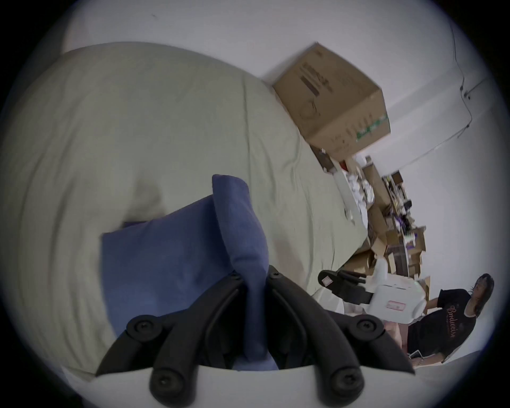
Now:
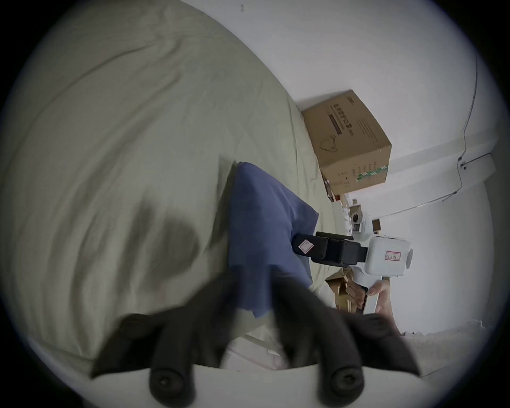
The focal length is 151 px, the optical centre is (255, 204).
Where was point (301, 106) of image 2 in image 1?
[270, 79]
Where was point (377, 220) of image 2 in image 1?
[397, 173]
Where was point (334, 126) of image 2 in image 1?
[309, 88]
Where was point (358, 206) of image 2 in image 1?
[372, 165]
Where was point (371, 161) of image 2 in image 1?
[364, 114]
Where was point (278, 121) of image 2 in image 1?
[212, 118]
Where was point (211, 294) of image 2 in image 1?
on the gripper
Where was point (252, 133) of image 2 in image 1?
[153, 166]
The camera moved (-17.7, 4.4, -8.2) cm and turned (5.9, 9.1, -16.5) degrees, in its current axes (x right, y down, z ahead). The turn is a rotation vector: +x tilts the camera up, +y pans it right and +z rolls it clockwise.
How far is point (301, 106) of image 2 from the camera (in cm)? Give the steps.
Match in image 1: (270, 79)
Lens distortion: too large to triangulate
Estimated depth ~ 102.8 cm
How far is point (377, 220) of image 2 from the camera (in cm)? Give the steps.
Match in image 1: (397, 173)
Lens distortion: too large to triangulate
Estimated depth ~ 239.8 cm
